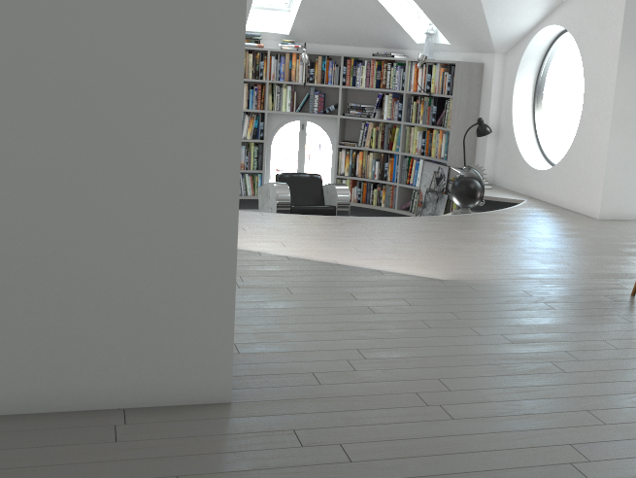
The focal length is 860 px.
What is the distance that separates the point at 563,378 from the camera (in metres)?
3.48

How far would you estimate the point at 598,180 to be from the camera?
774cm

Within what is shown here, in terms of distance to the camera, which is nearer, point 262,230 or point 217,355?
point 217,355

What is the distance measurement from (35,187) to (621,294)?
137 inches

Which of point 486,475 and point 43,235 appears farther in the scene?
point 43,235

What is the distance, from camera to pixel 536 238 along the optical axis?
6586 mm

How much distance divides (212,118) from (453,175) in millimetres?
7418

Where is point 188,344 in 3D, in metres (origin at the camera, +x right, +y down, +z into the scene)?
(-0.44, 0.36, 3.00)

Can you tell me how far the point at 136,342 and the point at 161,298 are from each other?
171 mm

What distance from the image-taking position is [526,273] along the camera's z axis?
5359 mm

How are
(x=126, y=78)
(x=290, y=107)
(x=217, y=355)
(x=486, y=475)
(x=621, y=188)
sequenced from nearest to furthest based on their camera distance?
(x=486, y=475), (x=126, y=78), (x=217, y=355), (x=621, y=188), (x=290, y=107)

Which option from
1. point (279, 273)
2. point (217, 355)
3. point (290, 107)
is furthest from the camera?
point (290, 107)

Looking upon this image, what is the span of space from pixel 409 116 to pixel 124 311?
8150 mm

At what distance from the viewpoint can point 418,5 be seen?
9.74m

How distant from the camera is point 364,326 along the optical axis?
13.3 feet

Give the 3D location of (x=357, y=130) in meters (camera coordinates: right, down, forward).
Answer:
(0.53, -1.43, 11.38)

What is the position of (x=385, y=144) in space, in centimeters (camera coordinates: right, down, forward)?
(87, -120, 1093)

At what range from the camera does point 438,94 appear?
10141 mm

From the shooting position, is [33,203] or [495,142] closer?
[33,203]

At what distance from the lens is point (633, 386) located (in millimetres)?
3423

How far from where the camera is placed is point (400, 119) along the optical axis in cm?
1078

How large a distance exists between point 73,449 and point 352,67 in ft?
29.1

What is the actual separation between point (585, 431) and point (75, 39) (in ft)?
6.97
